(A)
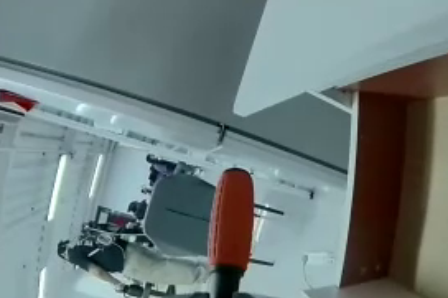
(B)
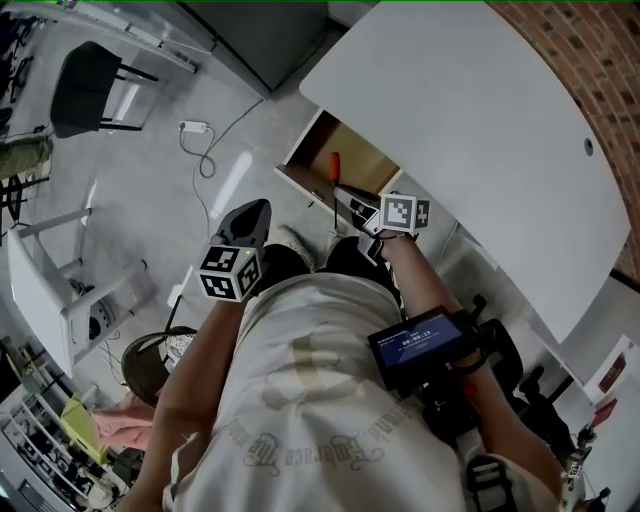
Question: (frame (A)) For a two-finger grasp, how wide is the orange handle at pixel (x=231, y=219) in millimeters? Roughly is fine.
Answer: Roughly 22 millimeters.

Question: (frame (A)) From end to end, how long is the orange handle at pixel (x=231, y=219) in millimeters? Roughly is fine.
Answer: Roughly 49 millimeters.

